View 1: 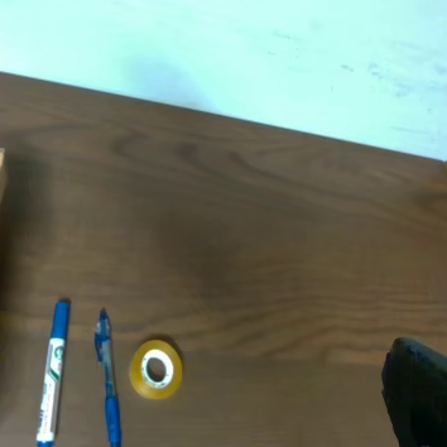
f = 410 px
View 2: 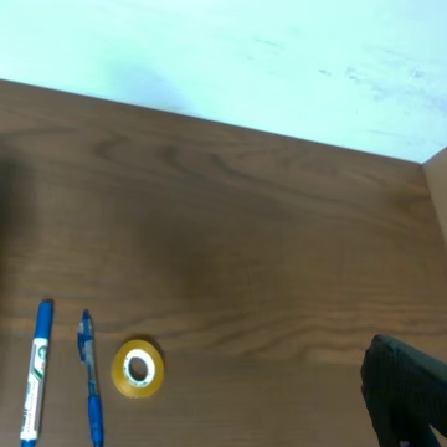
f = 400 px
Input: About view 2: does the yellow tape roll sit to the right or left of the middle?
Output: left
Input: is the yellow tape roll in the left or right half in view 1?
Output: left
